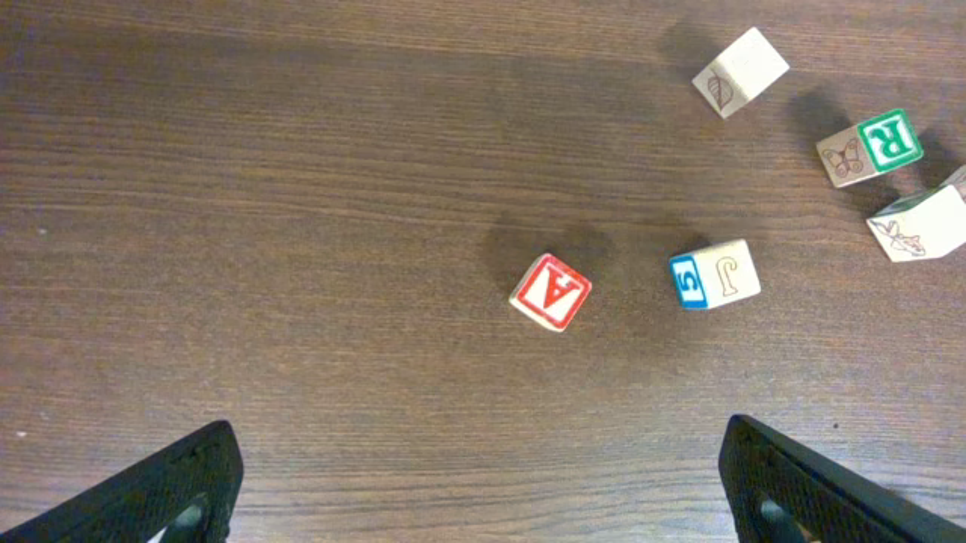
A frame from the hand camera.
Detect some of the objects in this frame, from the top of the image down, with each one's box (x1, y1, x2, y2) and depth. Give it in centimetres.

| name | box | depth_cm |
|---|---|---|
| wooden alphabet block | [693, 27, 789, 119] | 26.6 |
| wooden alphabet block | [817, 109, 924, 189] | 26.6 |
| wooden alphabet block | [866, 167, 966, 262] | 26.5 |
| wooden alphabet block | [670, 240, 761, 309] | 25.5 |
| wooden alphabet block | [510, 253, 592, 332] | 25.0 |

